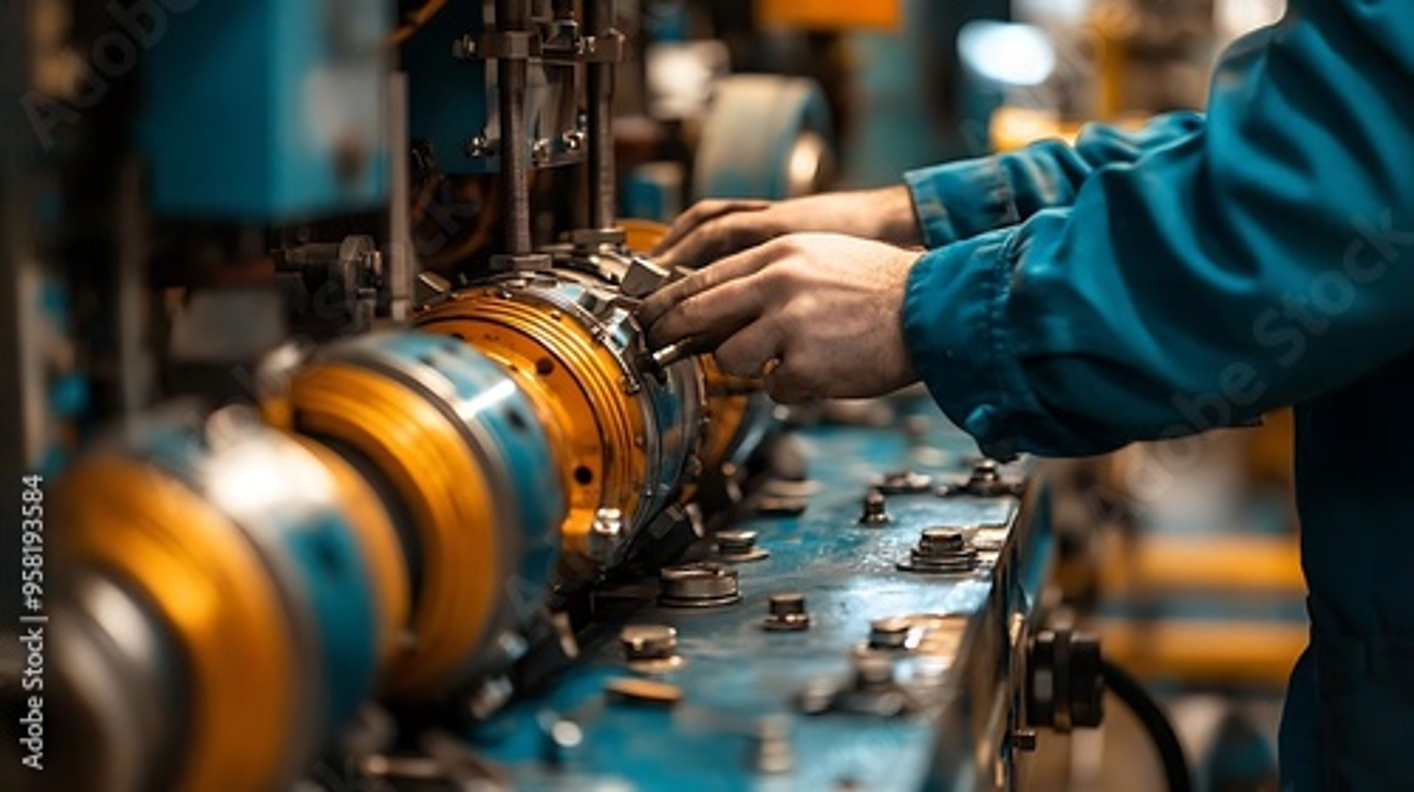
Prompt: Could you tell me whether the vertical metal rod at x=400, y=202 would fit into a gap 3.4 cm wide?
A) Yes
B) No
Response: A)

Prompt: The jacket cuff at x=968, y=340 — real length?
A) 29 cm
B) 61 cm
C) 14 cm
D) 126 cm
Response: C)

Prompt: Give me the longest visible dimension of the yellow machine component at x=425, y=496.
A) 40 cm
B) 27 cm
C) 18 cm
Response: C)

Prompt: Is it the jacket cuff at x=968, y=340 or the yellow machine component at x=425, y=496 that's closer to the camera?
A) the jacket cuff
B) the yellow machine component
Response: B)

Prompt: What's the depth to the vertical metal rod at x=400, y=202?
A) 49 cm
B) 100 cm
C) 205 cm
Response: C)

